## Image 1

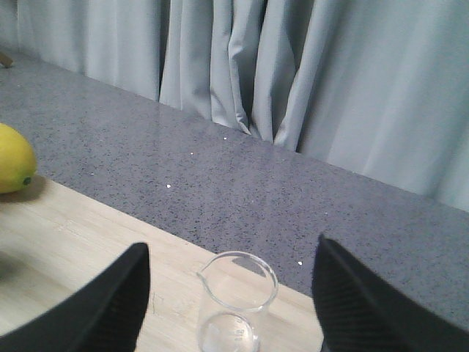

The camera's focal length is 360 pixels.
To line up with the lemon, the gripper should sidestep left.
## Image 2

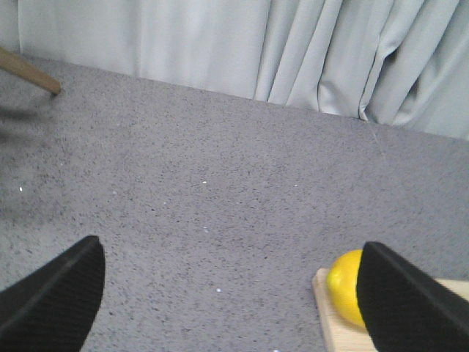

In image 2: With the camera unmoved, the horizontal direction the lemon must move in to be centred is left.
